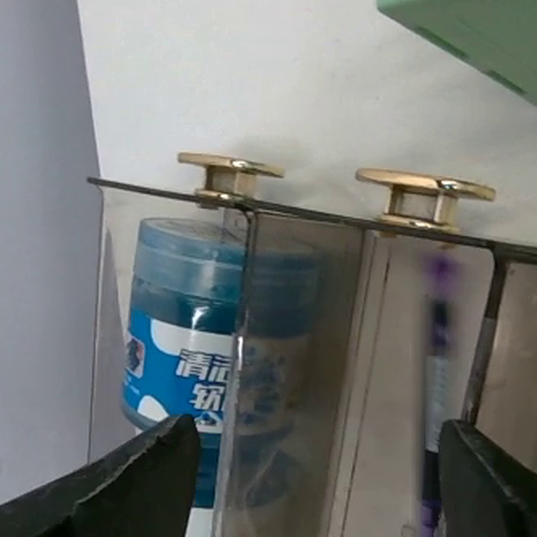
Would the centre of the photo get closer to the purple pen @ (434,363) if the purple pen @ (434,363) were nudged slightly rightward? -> No
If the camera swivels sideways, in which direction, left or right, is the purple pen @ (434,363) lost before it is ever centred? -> Left
